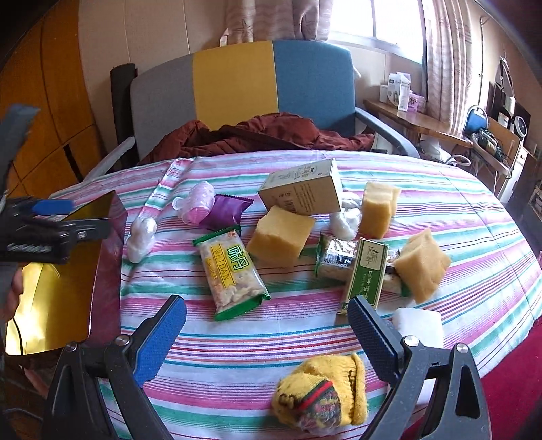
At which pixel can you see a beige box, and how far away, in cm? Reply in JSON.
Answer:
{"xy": [303, 193], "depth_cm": 23.8}

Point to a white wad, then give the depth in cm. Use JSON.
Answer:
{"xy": [141, 235], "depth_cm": 23.1}

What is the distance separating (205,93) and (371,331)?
1.017 m

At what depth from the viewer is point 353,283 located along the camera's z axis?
16.7 centimetres

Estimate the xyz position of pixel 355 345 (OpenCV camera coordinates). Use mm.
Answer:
(82, 99, 160)

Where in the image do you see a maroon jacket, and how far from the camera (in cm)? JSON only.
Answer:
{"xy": [257, 134], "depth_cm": 50.5}

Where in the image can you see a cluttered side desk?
(440,125)

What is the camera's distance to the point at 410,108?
0.819 meters

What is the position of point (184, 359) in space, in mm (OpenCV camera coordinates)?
(-76, 113, 157)

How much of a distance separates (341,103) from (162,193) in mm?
866

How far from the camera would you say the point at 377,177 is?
0.357 m

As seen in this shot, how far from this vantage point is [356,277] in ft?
0.552

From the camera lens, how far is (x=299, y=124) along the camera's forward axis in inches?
20.25

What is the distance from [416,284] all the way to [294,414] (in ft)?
0.544

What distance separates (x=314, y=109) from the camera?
795 mm

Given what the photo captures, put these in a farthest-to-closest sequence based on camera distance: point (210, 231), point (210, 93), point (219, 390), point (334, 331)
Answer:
point (210, 93)
point (210, 231)
point (334, 331)
point (219, 390)

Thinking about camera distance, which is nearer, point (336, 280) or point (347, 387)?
point (347, 387)

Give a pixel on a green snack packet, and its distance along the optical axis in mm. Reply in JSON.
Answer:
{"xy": [230, 271], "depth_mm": 206}

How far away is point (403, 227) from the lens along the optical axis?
0.262 meters

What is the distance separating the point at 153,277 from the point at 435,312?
31.8cm

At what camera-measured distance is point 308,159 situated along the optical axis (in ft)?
1.330

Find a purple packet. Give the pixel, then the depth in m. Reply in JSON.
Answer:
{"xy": [225, 212], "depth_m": 0.260}

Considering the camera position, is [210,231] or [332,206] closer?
[332,206]
